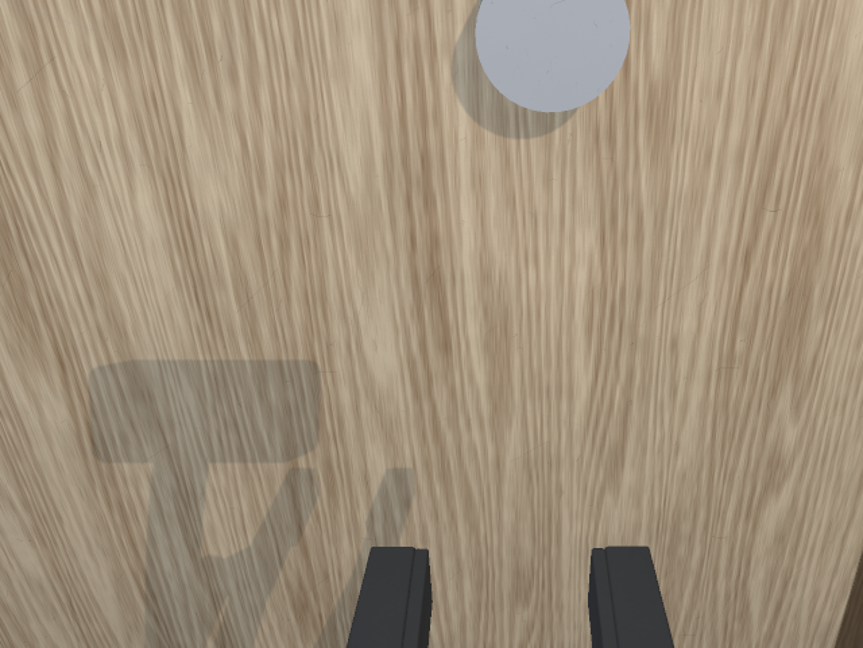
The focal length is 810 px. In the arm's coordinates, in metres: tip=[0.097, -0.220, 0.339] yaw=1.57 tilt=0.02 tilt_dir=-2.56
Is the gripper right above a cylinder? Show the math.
Cylinder: at (552, 49)
Going straight down, the gripper lands at: (515, 110)
Offset right in the picture ≈ 0.014 m
Offset up in the picture ≈ 0.038 m
Picture right, in the arm's axes = (cos(yaw), sin(yaw)) = (cos(1.57), sin(1.57)) = (0.001, 1.000)
Picture up, in the arm's axes = (-sin(yaw), cos(yaw)) = (-1.000, 0.001)
Move = offset right × picture right + offset up × picture up = 0.014 × (0.001, 1.000) + 0.038 × (-1.000, 0.001) = (-0.038, 0.014) m
Goal = tip + move = (0.097, -0.220) + (-0.038, 0.014) = (0.059, -0.206) m
Length of the move = √((-0.038)² + 0.014²) = 0.040 m
Lined up (within 0.02 m)? 0.040 ≥ 0.02, so no
